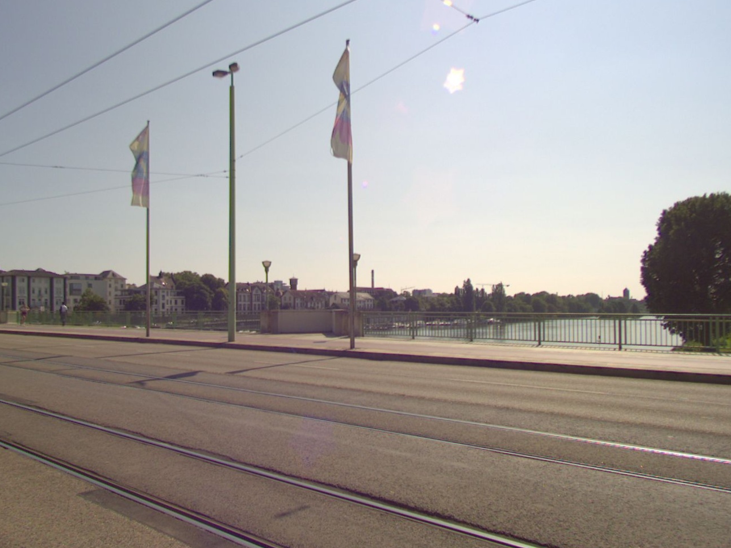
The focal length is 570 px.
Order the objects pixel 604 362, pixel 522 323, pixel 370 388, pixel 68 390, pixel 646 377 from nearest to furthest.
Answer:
pixel 68 390, pixel 370 388, pixel 646 377, pixel 604 362, pixel 522 323

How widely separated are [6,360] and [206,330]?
16.1 metres

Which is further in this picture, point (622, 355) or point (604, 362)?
point (622, 355)

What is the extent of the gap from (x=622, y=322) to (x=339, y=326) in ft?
35.6

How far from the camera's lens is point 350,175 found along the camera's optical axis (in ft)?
61.4

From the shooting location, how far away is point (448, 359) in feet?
51.4

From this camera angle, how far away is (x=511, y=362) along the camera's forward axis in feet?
48.2

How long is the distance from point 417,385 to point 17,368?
9.01m

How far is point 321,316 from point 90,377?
16805mm

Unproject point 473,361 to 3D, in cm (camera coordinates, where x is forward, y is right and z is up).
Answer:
(1524, 283, -225)

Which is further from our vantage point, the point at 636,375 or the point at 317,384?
the point at 636,375

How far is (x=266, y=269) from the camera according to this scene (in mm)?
27333

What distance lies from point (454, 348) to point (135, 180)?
52.9 ft

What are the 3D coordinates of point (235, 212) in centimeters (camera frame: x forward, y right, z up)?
(2232, -522, 240)

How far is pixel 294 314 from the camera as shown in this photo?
87.9 feet

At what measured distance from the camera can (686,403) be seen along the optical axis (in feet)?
29.6

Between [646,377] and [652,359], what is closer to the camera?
[646,377]

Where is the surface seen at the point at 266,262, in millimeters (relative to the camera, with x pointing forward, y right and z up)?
(27293, -4829, 554)

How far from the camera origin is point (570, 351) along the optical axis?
16948 millimetres

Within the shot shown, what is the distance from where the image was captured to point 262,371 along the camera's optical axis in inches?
509

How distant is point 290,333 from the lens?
26.7 meters

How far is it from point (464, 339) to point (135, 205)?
15591 millimetres

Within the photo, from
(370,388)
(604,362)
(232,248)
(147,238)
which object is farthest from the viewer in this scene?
(147,238)
